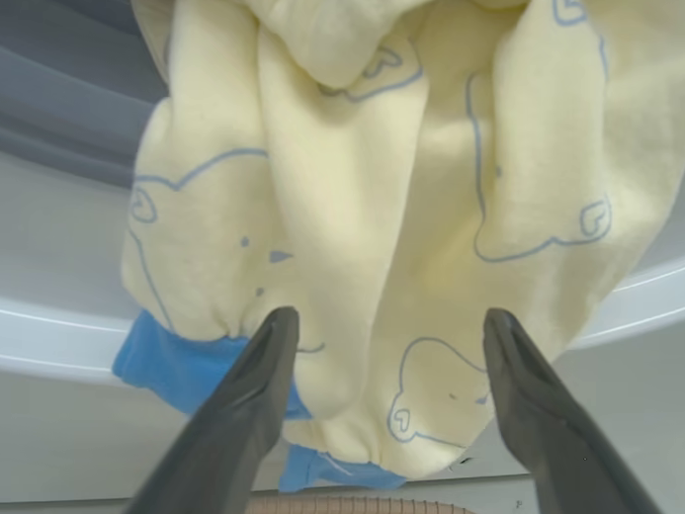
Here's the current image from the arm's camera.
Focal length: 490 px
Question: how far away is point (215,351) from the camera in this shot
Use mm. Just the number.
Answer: 152

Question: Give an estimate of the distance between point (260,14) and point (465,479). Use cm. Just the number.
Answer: 38.4

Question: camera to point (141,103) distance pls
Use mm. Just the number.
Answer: 124

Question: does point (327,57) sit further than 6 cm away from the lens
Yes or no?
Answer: yes

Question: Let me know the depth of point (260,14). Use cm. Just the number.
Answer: 11.6

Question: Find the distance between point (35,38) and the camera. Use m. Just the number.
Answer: 0.116

